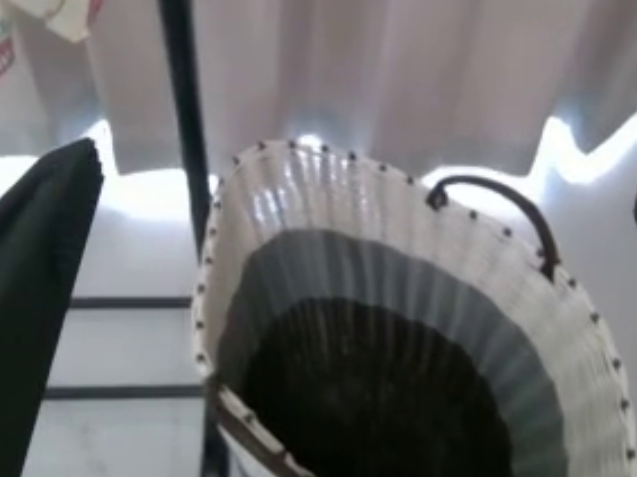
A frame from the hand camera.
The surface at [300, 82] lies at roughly 46.7 inches from the camera.
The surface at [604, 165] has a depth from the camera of 52.5 inches.
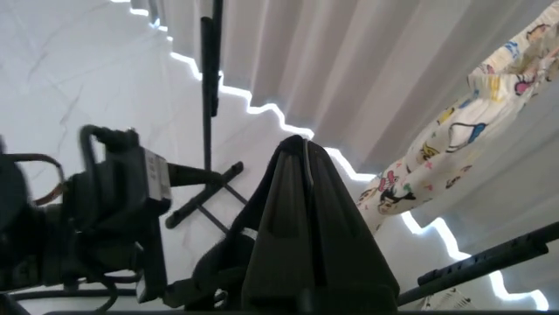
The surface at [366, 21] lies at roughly 41.8 inches from the camera.
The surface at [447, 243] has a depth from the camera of 47.3 inches.
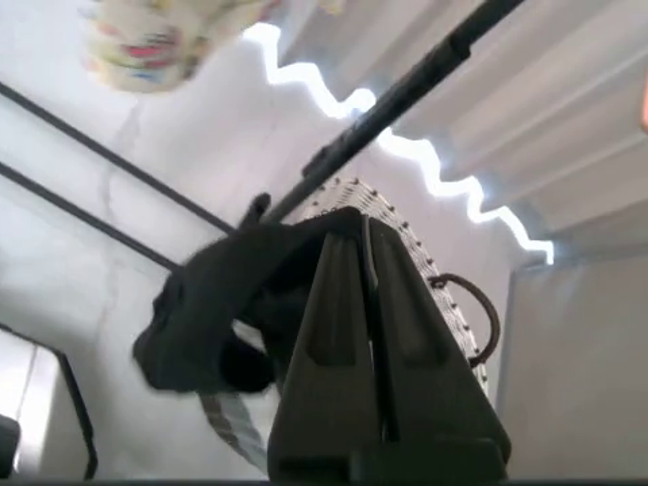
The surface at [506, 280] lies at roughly 55.8 inches from the camera.
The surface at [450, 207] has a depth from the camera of 54.3 inches.
